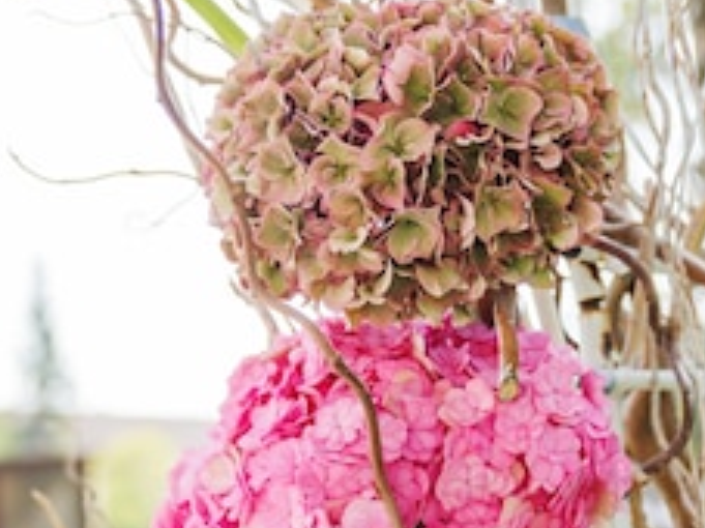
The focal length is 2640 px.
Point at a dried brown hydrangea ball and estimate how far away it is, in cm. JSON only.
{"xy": [411, 153], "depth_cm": 96.3}
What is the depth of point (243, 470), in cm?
101.4
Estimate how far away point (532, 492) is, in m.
0.998
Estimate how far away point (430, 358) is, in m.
1.025
